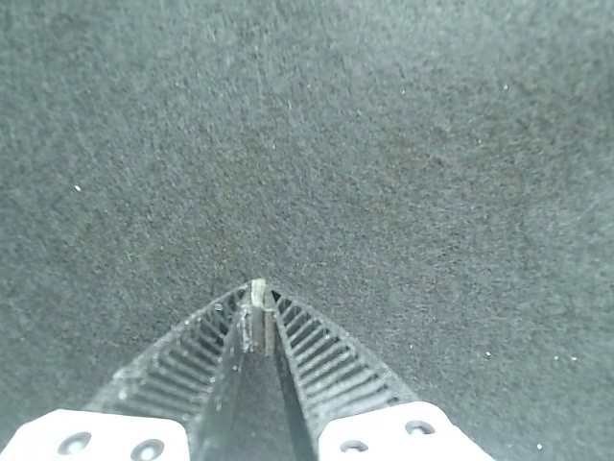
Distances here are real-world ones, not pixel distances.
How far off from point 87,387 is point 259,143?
0.091 m

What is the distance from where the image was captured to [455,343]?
4.96 inches

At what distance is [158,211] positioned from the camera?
0.415 ft

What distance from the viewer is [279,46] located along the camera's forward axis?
12.4 centimetres

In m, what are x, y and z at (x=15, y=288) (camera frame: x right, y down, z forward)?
(-0.085, 0.019, 0.132)

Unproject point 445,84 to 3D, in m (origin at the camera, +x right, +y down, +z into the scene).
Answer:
(0.041, -0.040, 0.122)

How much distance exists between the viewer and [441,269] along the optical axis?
4.91 inches

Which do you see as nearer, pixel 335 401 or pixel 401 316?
pixel 335 401

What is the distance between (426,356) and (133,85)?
115 millimetres

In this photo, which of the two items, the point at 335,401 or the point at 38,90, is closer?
the point at 335,401

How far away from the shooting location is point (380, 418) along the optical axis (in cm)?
7.6

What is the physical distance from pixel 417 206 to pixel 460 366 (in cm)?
4.8

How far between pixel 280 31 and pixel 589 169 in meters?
0.095

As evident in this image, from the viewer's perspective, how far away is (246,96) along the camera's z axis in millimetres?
124

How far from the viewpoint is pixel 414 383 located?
12.8 centimetres

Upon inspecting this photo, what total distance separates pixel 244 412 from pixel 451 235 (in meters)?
0.080

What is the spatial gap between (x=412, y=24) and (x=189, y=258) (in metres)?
0.092

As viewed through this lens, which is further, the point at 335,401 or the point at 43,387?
the point at 43,387

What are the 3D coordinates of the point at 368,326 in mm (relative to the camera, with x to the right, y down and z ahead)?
(21, 29, 126)

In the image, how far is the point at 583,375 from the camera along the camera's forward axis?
126 millimetres

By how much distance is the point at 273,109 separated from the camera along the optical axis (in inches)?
4.89
